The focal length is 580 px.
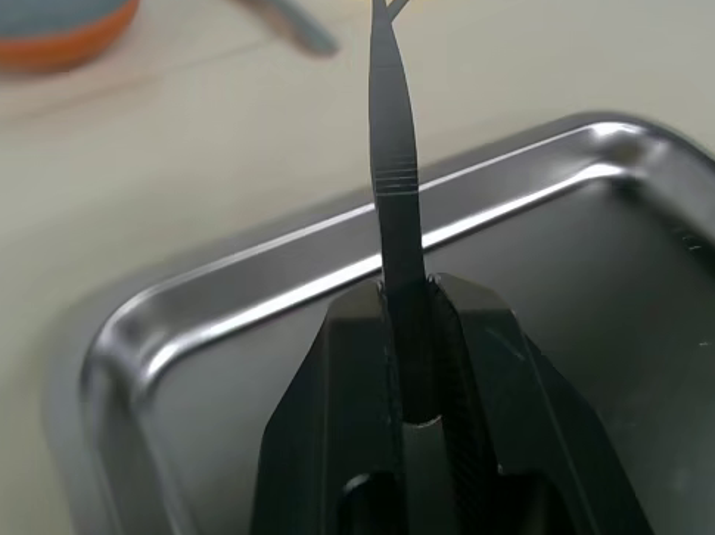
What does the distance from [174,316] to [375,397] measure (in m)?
0.175

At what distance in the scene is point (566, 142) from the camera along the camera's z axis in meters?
0.293

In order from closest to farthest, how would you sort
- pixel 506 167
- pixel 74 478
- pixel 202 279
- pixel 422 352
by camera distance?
pixel 422 352 → pixel 74 478 → pixel 202 279 → pixel 506 167

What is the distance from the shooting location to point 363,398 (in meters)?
0.066

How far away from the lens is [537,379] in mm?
68

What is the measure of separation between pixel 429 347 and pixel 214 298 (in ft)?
0.503

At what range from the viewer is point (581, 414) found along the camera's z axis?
6.5 cm

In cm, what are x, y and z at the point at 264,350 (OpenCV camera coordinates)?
(-3.6, 3.2, 22.5)

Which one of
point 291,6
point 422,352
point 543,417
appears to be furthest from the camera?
point 291,6

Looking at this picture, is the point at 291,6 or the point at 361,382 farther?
the point at 291,6

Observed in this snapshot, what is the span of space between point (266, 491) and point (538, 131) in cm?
26.6

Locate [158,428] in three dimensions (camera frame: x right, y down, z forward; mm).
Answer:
(-69, 56, 203)

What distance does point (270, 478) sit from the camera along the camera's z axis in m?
0.061

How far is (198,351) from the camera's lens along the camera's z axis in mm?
225

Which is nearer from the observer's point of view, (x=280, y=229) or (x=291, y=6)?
(x=280, y=229)

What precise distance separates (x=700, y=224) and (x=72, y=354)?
28.8 centimetres

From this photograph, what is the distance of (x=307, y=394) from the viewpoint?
67 mm

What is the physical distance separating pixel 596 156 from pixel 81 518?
0.278m

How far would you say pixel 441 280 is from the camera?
3.47 inches

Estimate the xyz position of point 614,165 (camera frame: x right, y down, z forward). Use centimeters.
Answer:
(13.7, -5.4, 30.6)

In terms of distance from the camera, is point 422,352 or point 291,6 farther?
point 291,6

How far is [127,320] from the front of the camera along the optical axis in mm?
214

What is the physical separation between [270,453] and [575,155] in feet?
0.907
